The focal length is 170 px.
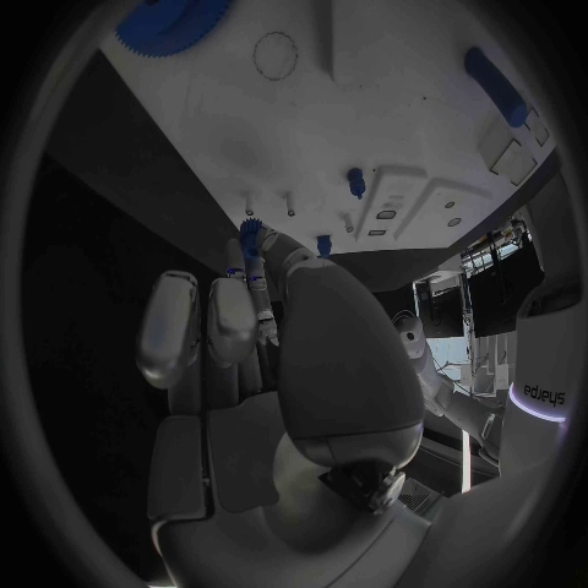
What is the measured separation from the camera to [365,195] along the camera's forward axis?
0.15m

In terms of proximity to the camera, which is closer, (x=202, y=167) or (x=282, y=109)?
(x=282, y=109)

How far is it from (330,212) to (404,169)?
0.294 ft

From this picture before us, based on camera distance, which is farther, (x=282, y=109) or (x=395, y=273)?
(x=395, y=273)

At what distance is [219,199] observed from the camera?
146 millimetres

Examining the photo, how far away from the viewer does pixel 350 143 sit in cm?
10.1

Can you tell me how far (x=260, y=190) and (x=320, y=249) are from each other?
113mm

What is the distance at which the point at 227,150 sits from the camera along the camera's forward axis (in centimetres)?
10.0

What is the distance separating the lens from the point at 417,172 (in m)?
0.11

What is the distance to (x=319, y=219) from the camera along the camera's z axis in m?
0.19

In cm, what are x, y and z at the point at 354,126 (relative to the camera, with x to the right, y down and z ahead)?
(4.5, -9.3, 8.7)

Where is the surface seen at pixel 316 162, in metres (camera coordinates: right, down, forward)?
(0.022, -0.086, 0.118)

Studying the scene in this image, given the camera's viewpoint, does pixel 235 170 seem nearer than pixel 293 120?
No

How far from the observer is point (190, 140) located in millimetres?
86

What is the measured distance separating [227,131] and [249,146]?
0.062ft

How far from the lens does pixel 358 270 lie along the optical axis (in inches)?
14.89

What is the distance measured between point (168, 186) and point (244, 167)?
0.08 meters

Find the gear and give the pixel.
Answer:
(170, 21)
